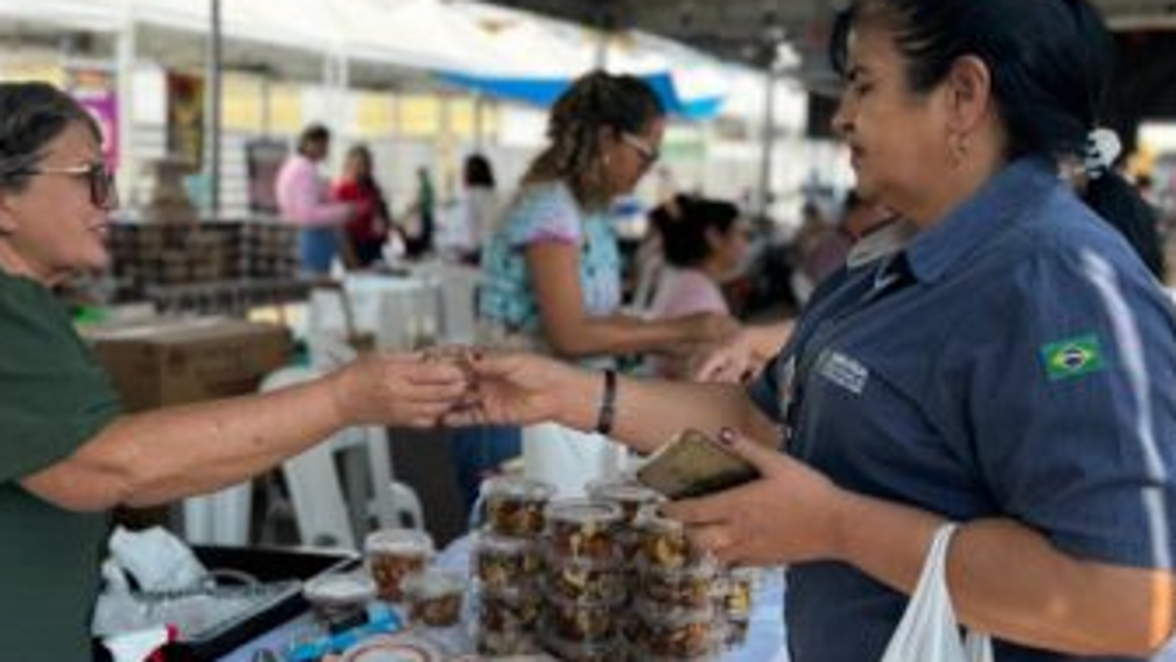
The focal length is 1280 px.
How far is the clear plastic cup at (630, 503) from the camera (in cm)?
207.5
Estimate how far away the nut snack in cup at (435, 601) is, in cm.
218.0
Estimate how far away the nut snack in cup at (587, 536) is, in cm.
196.1
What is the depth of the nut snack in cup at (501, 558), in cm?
200.4
